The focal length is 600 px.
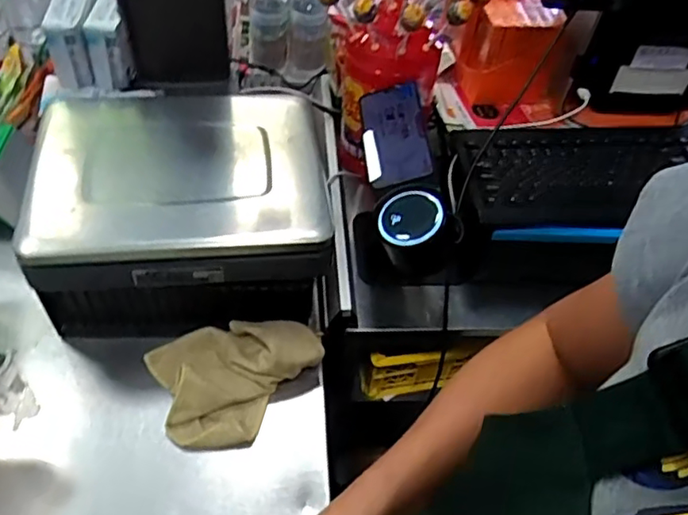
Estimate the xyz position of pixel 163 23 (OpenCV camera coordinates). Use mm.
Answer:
(-226, -292, 761)

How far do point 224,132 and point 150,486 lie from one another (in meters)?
0.422

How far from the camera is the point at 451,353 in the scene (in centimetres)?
85.0

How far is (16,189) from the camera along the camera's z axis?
78.4 cm

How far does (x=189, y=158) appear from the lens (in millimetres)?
698

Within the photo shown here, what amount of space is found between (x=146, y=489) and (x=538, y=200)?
22.56 inches

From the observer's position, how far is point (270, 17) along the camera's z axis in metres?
1.044

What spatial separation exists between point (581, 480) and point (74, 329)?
651 mm

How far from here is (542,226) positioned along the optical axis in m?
0.729

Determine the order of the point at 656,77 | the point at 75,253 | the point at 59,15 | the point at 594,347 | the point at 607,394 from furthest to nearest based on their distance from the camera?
the point at 656,77
the point at 59,15
the point at 75,253
the point at 594,347
the point at 607,394

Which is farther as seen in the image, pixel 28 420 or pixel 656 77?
pixel 656 77

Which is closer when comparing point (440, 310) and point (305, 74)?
point (440, 310)

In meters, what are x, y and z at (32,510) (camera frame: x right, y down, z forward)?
(-0.335, 0.273, 0.625)

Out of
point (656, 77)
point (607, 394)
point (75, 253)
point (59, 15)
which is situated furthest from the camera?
point (656, 77)

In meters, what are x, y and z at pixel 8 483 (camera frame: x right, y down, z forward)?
(-0.367, 0.248, 0.636)

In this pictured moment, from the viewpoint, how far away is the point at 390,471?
38.2cm

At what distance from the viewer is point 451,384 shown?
43.3 centimetres

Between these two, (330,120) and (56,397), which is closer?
(56,397)

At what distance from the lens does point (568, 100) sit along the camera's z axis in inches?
33.90

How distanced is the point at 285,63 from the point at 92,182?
1.944 ft

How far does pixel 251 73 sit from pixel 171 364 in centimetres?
50.4

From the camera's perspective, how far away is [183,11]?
2.451 feet

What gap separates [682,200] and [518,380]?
0.162 m
